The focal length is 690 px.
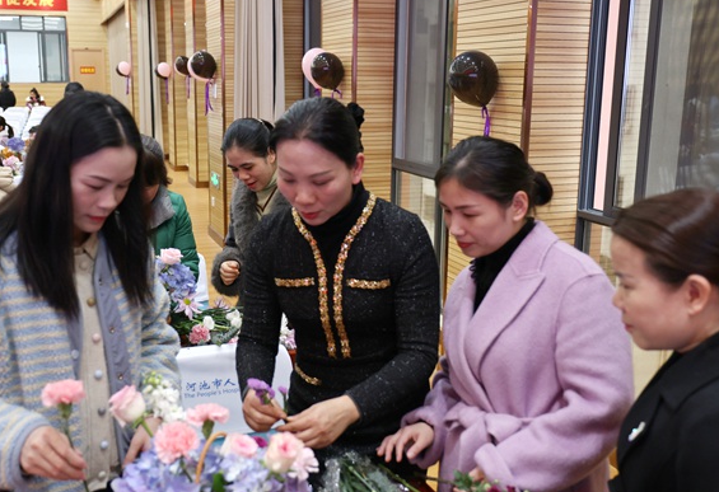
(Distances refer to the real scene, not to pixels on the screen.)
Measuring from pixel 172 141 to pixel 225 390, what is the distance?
11.2 m

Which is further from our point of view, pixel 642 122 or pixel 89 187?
pixel 642 122

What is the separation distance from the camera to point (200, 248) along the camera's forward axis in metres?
7.40

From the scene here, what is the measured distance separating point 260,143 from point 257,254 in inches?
43.5

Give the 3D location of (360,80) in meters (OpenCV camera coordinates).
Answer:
(0.01, -1.15, 4.83)

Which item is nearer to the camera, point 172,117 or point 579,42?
point 579,42

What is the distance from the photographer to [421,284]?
1.48 metres

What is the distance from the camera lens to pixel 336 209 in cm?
148

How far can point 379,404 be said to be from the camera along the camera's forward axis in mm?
1409

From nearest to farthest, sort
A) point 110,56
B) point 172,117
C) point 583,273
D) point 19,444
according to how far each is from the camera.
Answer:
point 19,444
point 583,273
point 172,117
point 110,56

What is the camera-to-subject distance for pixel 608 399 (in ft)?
4.30

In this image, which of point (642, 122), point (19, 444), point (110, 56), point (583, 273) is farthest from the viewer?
point (110, 56)

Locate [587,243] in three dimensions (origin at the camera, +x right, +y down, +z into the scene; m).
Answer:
(1.11, -0.01, 3.50)

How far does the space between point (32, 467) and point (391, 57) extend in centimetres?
427

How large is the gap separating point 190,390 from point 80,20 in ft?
63.8

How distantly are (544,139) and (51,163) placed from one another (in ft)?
8.43

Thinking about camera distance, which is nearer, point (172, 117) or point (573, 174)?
point (573, 174)

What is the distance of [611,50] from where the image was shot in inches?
130

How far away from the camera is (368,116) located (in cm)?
495

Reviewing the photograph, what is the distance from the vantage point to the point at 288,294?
5.04ft

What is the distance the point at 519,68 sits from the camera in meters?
3.22

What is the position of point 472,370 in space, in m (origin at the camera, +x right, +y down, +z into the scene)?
(0.24, 0.26, 1.49)

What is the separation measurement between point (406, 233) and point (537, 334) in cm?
34
